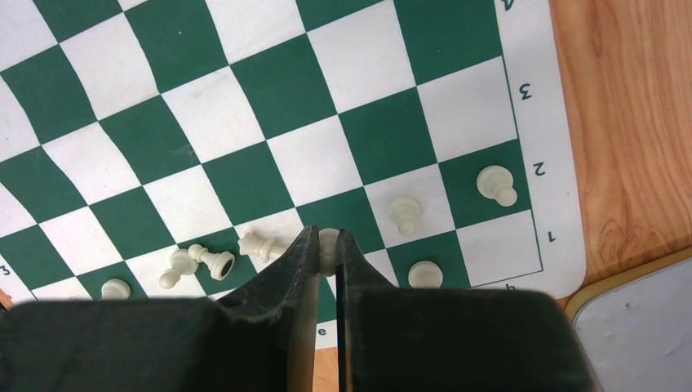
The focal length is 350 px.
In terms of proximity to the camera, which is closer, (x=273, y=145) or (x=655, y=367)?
(x=273, y=145)

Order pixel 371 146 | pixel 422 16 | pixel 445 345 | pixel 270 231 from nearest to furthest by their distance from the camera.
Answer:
1. pixel 445 345
2. pixel 422 16
3. pixel 371 146
4. pixel 270 231

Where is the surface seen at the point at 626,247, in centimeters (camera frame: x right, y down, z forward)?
(14.3, 2.7, 17.5)

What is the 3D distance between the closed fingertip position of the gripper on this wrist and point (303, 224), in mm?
38

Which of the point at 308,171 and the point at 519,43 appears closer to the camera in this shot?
the point at 519,43

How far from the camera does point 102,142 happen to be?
17.6cm

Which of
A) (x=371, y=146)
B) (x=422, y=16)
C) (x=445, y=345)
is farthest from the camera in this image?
(x=371, y=146)

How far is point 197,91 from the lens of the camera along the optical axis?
162mm

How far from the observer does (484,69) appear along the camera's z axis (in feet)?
0.486

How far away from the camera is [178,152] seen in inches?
6.86

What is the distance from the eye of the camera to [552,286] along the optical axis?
185 millimetres

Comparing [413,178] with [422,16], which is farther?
[413,178]

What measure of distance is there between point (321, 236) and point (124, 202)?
12.4cm

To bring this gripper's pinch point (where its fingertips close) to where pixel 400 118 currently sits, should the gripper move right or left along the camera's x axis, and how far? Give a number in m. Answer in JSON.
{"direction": "right", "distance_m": 0.032}

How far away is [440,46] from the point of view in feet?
0.480

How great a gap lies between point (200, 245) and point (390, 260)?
0.105 meters

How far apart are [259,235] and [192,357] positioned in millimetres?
162

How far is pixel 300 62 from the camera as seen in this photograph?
15.3cm

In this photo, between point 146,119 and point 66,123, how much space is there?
4.3 cm

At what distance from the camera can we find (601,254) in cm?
17.7

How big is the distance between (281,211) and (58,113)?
4.73 inches

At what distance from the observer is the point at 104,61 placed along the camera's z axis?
6.31 inches

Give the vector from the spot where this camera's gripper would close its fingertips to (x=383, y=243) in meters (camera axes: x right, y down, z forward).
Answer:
(0.027, 0.008, 0.035)

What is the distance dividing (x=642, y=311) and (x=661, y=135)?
9.5 cm

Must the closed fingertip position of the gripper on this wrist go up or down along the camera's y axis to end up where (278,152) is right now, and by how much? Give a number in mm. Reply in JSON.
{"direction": "up", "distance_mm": 38}

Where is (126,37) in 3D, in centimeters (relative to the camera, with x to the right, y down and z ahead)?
(-9.7, -7.0, 15.6)

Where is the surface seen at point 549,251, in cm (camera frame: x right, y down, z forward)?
(10.6, 3.0, 17.8)
